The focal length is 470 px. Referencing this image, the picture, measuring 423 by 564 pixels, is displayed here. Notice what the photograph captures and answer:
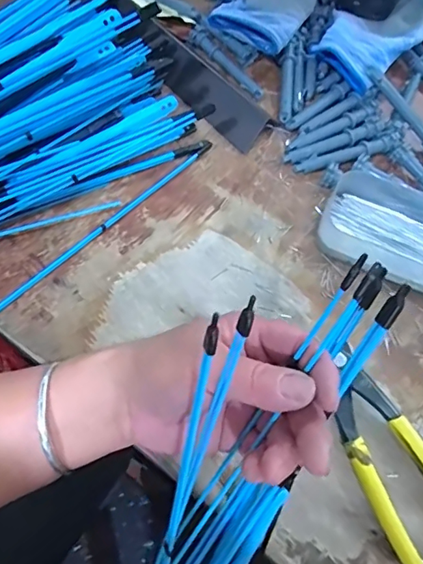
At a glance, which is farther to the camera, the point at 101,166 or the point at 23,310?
the point at 101,166

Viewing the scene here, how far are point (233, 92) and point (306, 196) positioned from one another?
111mm

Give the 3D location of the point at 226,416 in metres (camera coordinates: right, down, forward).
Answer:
(0.008, 0.072, 0.267)

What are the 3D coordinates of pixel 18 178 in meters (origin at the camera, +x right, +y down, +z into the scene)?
(-0.138, -0.074, 0.327)

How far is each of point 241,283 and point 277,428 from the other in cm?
13.4

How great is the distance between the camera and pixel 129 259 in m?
0.353

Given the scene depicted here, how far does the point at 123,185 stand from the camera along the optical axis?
37.8 cm

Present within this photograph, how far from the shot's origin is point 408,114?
1.397 feet

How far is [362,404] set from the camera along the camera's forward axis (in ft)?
1.081

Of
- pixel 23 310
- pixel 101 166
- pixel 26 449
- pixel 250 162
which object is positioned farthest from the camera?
pixel 250 162

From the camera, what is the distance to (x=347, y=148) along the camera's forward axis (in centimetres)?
40.8

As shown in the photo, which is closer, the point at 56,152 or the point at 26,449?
the point at 26,449

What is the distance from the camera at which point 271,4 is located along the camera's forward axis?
426 mm

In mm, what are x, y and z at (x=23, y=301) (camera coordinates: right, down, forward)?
(-134, 13, 331)

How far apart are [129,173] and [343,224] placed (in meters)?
0.177

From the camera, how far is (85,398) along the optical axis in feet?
0.851

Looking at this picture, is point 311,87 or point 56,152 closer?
point 56,152

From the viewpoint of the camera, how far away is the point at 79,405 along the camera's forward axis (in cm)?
25.9

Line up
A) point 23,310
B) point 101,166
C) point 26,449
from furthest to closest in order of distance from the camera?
point 101,166
point 23,310
point 26,449

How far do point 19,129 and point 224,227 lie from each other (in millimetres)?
166

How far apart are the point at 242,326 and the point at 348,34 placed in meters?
0.353

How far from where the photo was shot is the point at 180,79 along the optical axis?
41.7 centimetres

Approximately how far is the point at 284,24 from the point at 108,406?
0.360 metres
